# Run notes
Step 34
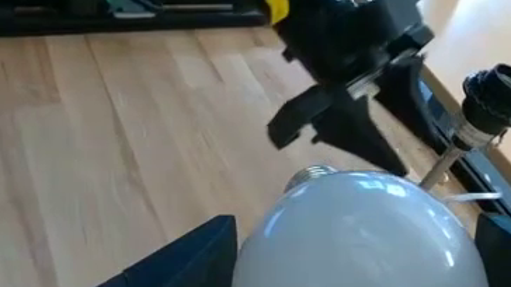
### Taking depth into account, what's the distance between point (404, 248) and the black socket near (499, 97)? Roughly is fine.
The distance is about 0.25 metres.

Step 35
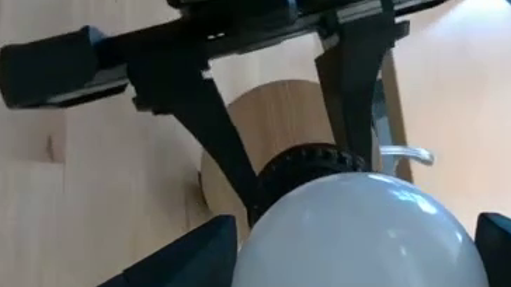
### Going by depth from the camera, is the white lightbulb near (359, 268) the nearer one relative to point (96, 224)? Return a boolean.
true

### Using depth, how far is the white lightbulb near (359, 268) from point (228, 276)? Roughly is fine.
roughly 0.03 metres

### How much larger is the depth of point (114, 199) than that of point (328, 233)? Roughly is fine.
0.23 metres more distance.

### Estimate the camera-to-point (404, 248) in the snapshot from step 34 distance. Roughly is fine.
Roughly 0.09 metres.

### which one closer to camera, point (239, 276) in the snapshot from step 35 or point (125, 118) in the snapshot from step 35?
Point (239, 276) in the snapshot from step 35 is closer to the camera.

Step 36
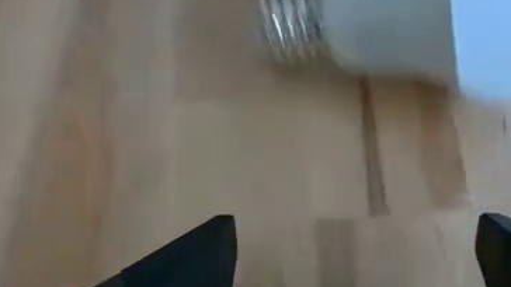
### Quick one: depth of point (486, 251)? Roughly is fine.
Maybe 0.09 metres.

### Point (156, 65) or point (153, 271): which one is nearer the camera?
Looks like point (153, 271).

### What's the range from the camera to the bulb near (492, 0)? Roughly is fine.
Approximately 0.09 metres.

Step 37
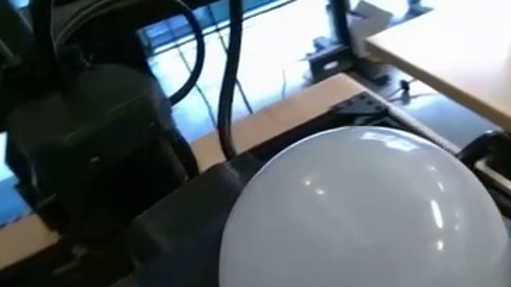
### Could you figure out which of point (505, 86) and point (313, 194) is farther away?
Point (505, 86) is further.

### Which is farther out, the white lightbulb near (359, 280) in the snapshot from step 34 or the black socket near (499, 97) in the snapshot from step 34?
My answer is the black socket.

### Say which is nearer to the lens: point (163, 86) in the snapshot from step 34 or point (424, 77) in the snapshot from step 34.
Point (163, 86) in the snapshot from step 34, by the look of it.

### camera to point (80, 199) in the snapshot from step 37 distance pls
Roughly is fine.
Point (80, 199) in the snapshot from step 37 sits about 0.22 metres away.

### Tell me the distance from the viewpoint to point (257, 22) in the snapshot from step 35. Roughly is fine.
Somewhere near 0.16 metres.

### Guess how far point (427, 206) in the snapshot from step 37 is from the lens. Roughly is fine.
Its depth is about 0.08 metres.

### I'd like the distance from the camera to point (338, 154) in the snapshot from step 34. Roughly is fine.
Its depth is about 0.53 metres.

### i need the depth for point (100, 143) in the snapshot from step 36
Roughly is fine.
Looks like 0.15 metres.

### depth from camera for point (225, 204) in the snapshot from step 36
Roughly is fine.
0.13 metres.

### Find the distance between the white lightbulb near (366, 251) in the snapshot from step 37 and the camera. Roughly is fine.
Somewhere near 0.07 metres.

